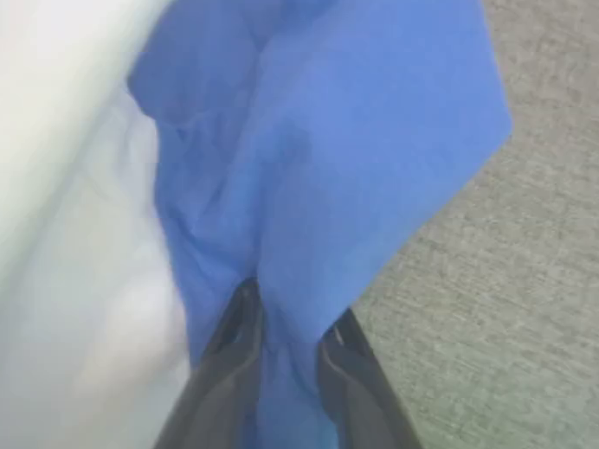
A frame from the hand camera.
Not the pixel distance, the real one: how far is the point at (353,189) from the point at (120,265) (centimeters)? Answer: 6
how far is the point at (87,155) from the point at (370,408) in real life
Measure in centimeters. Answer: 9
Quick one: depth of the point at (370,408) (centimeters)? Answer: 7
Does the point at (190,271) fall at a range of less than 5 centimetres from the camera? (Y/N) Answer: N
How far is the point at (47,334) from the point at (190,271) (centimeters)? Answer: 4
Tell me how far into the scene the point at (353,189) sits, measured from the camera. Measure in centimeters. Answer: 10
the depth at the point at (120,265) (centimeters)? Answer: 10
